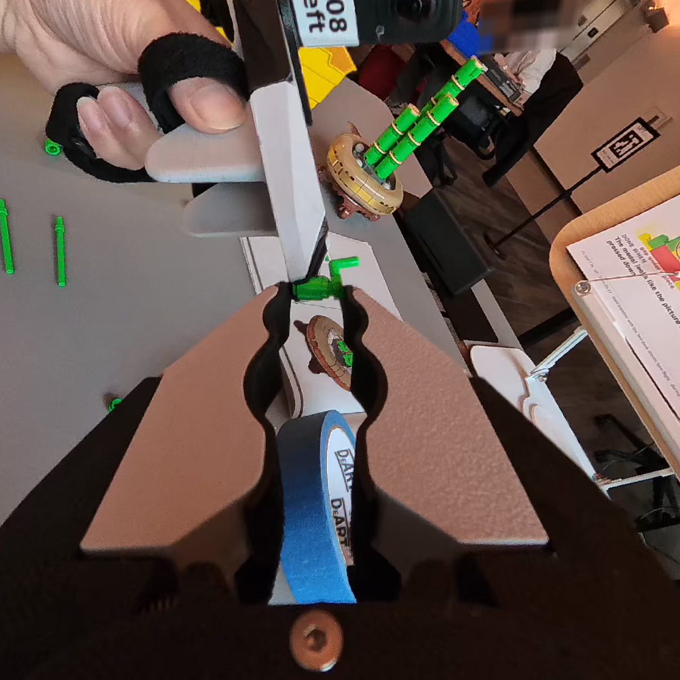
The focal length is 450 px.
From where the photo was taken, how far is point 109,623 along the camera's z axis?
0.055 metres

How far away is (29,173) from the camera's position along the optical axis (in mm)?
262

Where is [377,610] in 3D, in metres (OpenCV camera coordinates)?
(0.004, 0.032, 0.054)

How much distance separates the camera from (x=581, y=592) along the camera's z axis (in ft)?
0.198

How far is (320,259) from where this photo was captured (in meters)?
0.150

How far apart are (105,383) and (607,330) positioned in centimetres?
40.2

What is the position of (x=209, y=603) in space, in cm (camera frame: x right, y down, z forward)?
(-1.7, 3.3, 5.7)

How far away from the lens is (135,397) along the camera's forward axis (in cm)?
8.9

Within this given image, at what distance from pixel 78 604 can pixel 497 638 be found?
51mm

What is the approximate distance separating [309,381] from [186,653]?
270mm

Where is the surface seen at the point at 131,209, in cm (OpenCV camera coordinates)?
(-14.5, -9.0, 30.2)

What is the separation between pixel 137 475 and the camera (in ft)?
0.240

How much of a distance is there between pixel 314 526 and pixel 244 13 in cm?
19.7

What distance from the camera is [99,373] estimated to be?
0.760 feet

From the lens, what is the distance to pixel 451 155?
386.3 centimetres

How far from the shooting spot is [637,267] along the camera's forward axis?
1.387 feet
